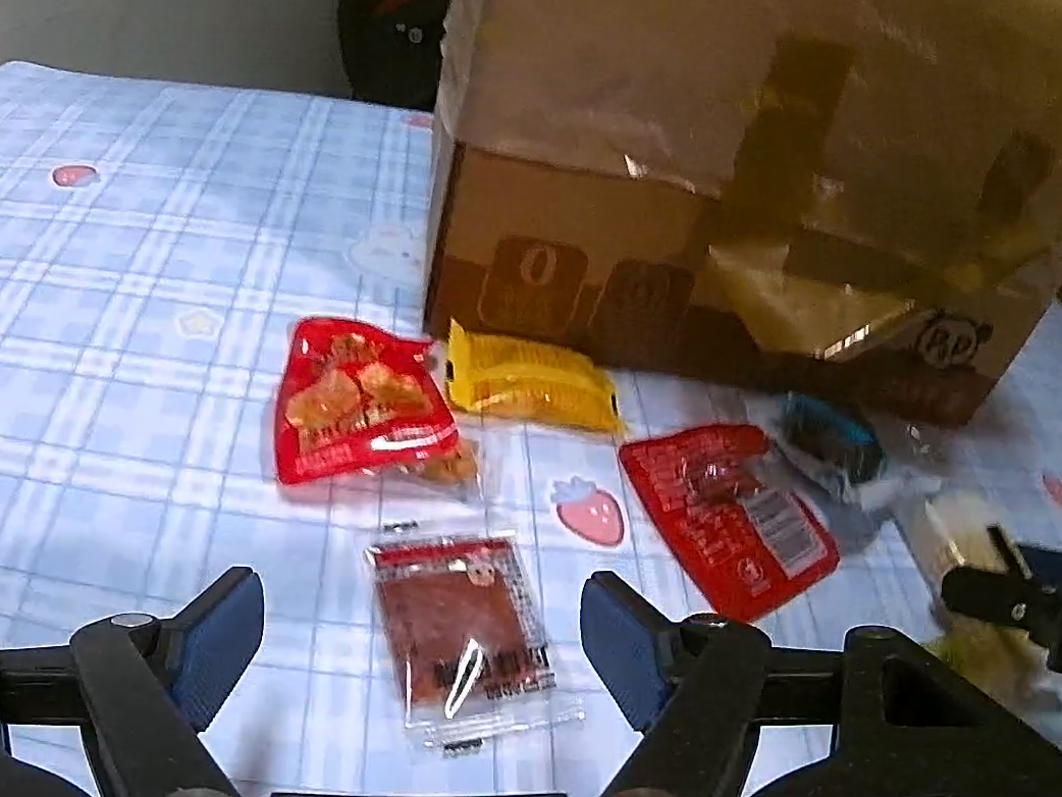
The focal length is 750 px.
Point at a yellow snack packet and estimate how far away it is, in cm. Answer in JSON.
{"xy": [507, 378], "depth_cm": 27.8}
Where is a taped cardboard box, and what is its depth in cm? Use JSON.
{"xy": [761, 120], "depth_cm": 22.4}
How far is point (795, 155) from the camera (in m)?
0.230
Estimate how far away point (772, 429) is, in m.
0.300
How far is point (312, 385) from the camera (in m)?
0.259
